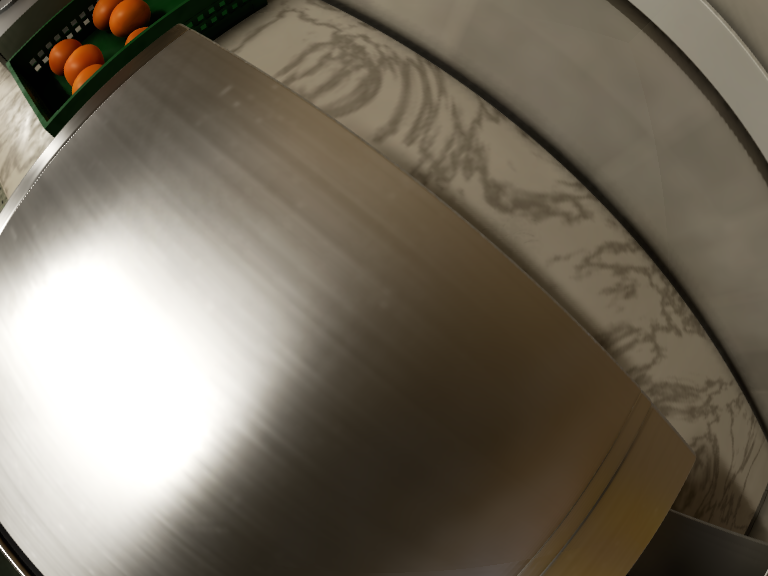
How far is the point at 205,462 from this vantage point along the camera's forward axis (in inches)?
4.95

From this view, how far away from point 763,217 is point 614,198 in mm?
238

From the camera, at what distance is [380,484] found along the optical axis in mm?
134

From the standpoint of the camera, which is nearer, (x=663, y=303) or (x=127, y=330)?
(x=127, y=330)

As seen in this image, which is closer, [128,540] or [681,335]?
[128,540]

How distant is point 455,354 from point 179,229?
0.13 meters

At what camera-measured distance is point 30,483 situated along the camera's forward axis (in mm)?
106

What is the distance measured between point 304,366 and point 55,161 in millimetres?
184

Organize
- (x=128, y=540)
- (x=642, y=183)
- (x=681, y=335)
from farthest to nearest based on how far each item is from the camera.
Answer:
(x=681, y=335) > (x=642, y=183) > (x=128, y=540)

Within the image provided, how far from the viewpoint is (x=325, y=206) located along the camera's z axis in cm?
15.0

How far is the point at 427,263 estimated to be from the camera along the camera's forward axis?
0.15 m

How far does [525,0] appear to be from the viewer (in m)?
0.31

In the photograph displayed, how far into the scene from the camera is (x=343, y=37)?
47.1cm

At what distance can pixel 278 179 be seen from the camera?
5.89 inches

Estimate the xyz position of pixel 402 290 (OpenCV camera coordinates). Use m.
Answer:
(0.008, 0.001, 0.148)

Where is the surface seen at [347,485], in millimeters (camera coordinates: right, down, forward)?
(-15, 80, 132)

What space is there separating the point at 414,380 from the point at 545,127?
1.555ft

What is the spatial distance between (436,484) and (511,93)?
50.7cm

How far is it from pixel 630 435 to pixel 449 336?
12.0 centimetres

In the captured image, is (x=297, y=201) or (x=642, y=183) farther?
(x=642, y=183)

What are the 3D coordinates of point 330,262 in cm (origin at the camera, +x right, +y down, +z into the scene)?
(-2.2, -1.0, 14.6)

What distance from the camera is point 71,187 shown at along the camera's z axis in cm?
13.5

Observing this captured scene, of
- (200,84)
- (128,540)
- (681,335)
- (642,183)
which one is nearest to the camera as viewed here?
(128,540)
